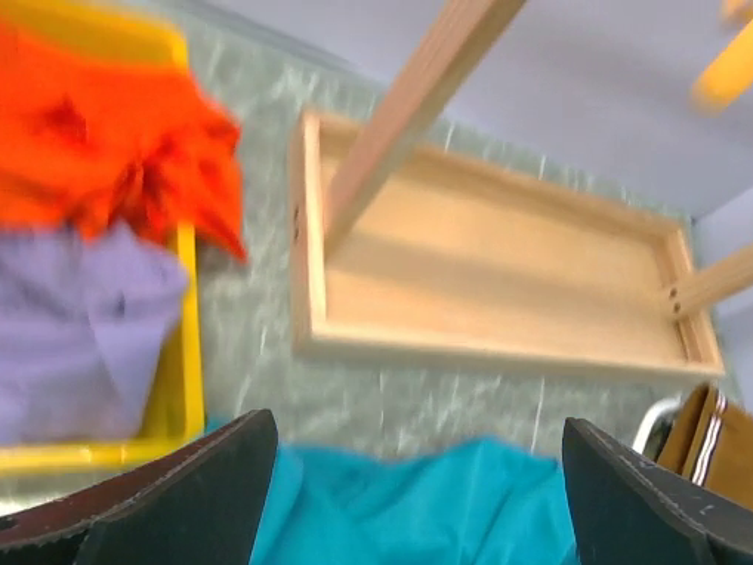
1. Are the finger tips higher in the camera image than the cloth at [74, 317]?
No.
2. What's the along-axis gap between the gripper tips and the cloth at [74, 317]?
Still 15.4cm.
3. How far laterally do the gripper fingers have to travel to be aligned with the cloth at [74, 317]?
21.6cm left to line up with the cloth at [74, 317].
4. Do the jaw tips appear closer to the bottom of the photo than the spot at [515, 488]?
No.
